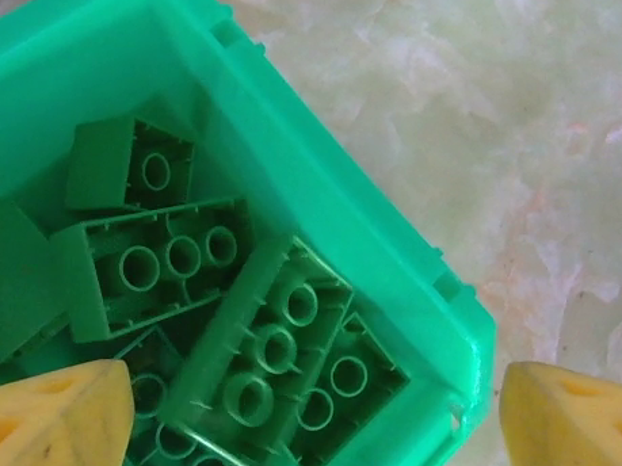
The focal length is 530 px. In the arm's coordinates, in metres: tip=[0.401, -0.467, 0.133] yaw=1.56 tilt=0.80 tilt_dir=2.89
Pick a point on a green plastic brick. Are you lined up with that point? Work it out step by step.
Green plastic brick: at (241, 385)
Where the gripper would land if lowered vertically: (260, 343)
Gap right in the picture ≈ -0.005 m
Gap up in the picture ≈ -0.012 m
Picture right, in the arm's axes = (cos(yaw), sin(yaw)) = (cos(1.56), sin(1.56)) = (0.011, 1.000)
Picture up, in the arm's axes = (-sin(yaw), cos(yaw)) = (-1.000, 0.011)
Move = gap right × picture right + gap up × picture up = -0.005 × (0.011, 1.000) + (-0.012) × (-1.000, 0.011) = (0.012, -0.005) m
New position = tip + move = (0.401, -0.467) + (0.012, -0.005) = (0.413, -0.472) m
Length of the move = √(0.012² + (-0.005)²) = 0.013 m
Lined up (within 0.02 m)? 0.013 < 0.02, so yes
